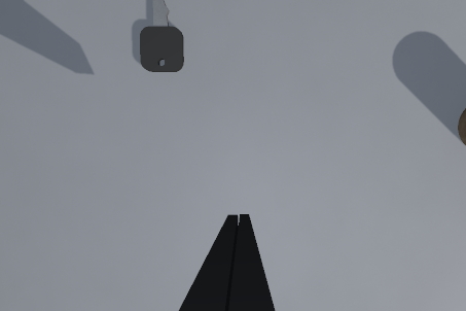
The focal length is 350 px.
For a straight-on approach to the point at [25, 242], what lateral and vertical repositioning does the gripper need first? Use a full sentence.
The gripper is lined up with the point at [25, 242] once it moves 13.3 cm to the left and 4.7 cm down.
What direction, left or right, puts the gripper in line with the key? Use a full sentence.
Aligning the TCP with the key requires a shift to the left.
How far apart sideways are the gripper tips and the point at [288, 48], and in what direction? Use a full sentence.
For the fingers to line up with the point at [288, 48], the hand should shift 2.4 cm to the right.
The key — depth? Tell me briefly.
From the lens, the key is about 18.6 cm away.
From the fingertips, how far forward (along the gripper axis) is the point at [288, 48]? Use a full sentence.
In the pointing direction, the distance still to close between the jaws and the point at [288, 48] is 7.8 cm.
